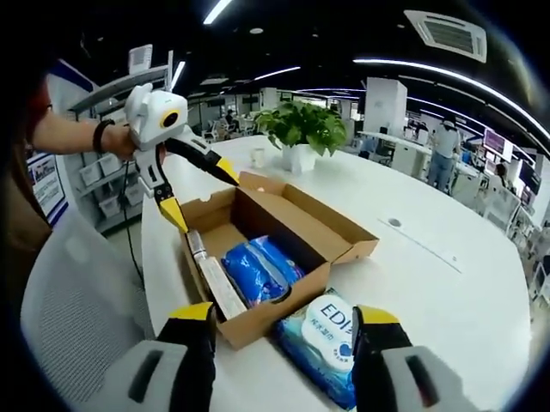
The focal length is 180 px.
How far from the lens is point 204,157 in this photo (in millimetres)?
231

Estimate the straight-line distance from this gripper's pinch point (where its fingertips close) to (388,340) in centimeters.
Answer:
7.8

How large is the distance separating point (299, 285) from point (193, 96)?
6894 mm

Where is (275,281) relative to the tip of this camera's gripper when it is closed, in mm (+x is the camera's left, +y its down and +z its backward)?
(22, 24, -103)

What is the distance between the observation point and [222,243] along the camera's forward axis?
1.228 feet

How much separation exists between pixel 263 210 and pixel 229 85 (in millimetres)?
6780

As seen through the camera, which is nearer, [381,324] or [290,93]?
[381,324]

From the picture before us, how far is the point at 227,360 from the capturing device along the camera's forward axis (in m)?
0.181

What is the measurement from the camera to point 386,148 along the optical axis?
3569 mm

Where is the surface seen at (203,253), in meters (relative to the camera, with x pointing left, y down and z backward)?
(0.150, 0.060, -0.313)

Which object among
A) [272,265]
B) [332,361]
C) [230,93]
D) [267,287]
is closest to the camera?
[332,361]

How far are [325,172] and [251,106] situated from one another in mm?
6532

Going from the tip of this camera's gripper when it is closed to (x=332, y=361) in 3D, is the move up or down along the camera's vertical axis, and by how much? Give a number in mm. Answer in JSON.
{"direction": "down", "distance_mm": 82}

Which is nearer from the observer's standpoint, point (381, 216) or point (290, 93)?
point (381, 216)

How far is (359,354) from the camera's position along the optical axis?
6.3cm

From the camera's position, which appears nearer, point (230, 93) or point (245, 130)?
point (245, 130)

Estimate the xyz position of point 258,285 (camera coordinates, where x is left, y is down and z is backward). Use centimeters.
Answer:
(3.4, 8.7, -23.5)

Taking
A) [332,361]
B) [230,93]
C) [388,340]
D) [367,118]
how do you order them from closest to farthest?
[388,340], [332,361], [367,118], [230,93]

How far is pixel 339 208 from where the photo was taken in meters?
0.505

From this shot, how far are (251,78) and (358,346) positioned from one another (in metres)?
6.672

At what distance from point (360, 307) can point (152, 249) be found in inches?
17.50

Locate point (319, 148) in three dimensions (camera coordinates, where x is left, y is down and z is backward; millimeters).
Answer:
(-132, -274, -623)

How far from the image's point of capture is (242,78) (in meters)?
4.473

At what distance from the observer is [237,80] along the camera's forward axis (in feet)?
14.844

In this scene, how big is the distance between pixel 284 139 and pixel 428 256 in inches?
24.37

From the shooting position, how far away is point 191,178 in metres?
0.726

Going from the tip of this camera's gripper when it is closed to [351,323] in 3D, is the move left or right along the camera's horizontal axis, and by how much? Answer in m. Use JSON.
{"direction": "right", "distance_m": 0.065}
